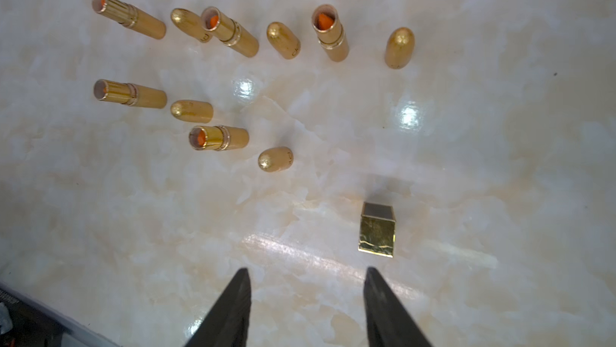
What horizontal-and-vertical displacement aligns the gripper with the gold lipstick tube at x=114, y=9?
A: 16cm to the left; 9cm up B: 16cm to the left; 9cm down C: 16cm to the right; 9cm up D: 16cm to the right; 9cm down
A
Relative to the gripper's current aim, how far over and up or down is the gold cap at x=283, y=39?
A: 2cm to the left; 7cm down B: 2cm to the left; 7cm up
B
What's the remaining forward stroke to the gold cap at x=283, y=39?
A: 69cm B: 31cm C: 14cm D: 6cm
C
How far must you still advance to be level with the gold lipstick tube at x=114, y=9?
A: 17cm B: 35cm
A
